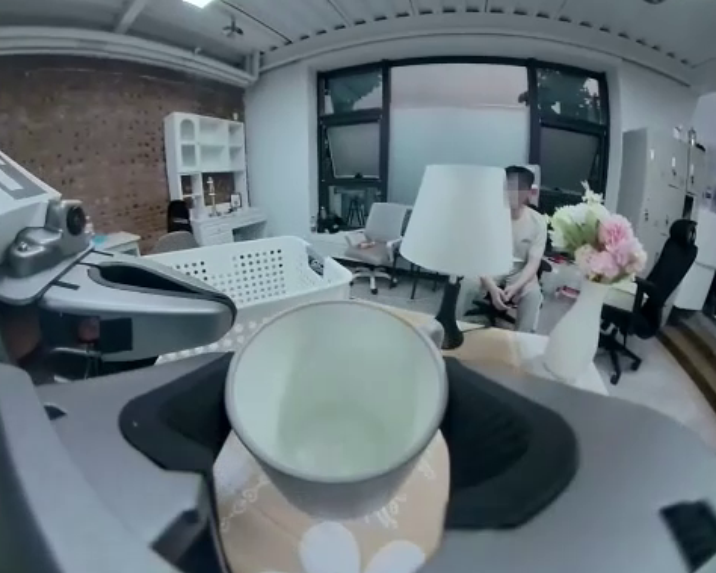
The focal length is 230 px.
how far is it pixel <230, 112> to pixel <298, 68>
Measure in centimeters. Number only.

112.1

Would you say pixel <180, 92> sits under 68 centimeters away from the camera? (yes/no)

no

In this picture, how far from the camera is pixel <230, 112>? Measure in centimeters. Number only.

228.5

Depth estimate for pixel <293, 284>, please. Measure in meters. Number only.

0.493

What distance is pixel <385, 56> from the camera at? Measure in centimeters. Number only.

185.3

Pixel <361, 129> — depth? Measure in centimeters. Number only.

243.6

